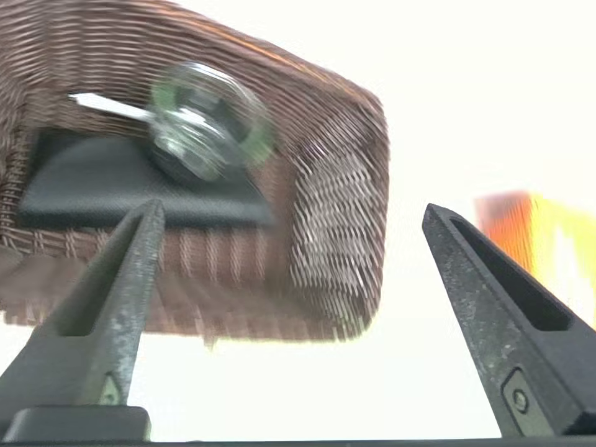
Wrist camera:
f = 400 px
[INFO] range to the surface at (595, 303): 0.494m
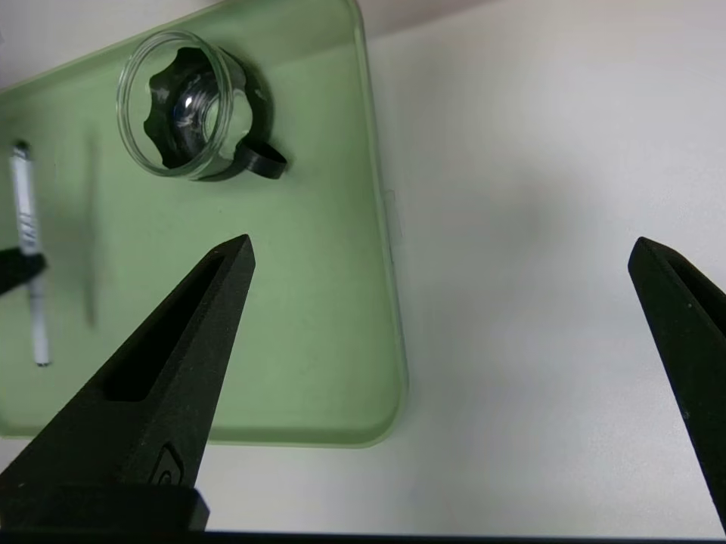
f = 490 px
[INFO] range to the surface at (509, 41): 0.244m
